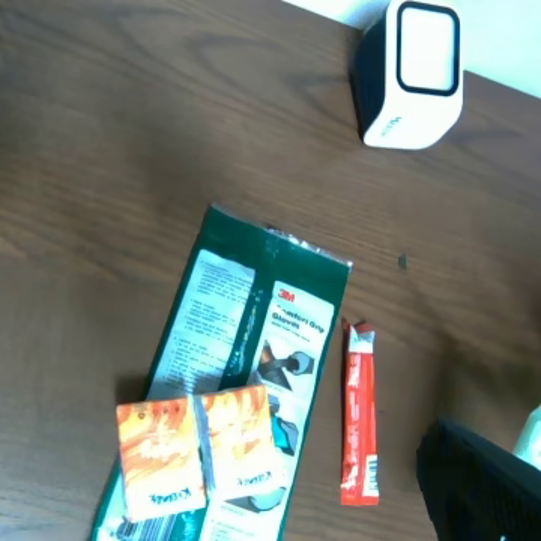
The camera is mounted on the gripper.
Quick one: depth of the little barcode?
39.7 cm
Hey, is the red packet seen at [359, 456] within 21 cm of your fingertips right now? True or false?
false
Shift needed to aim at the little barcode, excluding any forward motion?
right 13.7 cm, down 25.8 cm
